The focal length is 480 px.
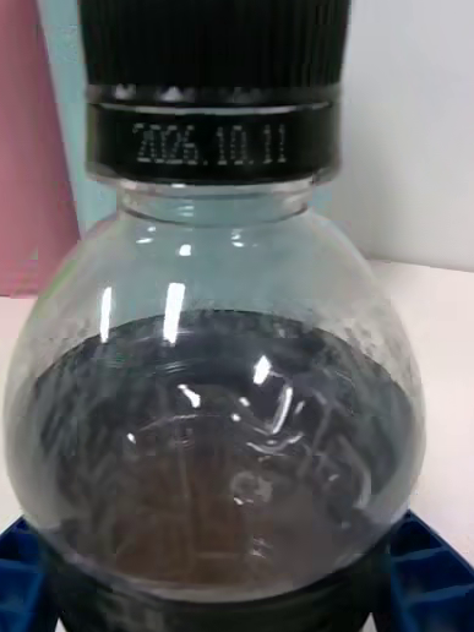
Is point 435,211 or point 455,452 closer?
point 455,452

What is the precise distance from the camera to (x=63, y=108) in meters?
0.241

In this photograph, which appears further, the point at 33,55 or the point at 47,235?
the point at 47,235

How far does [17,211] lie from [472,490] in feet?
1.066

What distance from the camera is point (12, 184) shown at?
325mm

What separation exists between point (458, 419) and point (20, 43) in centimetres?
33.4

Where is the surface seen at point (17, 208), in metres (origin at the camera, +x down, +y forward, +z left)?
(-0.076, 0.334, 0.155)

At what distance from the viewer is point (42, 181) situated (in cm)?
33.2

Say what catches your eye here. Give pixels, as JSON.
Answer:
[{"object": "bottle", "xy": [214, 412]}]

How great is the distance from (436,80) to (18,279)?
1.124 feet

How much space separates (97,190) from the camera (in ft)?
0.815

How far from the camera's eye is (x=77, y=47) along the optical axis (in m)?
0.210

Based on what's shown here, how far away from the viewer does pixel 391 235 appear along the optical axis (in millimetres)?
428

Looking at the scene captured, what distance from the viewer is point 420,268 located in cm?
42.6

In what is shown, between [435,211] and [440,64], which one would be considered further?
[435,211]

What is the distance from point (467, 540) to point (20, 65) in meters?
0.350

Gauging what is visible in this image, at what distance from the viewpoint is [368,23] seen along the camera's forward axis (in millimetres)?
358

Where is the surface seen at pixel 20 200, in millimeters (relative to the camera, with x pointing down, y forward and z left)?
(-81, 332, 152)
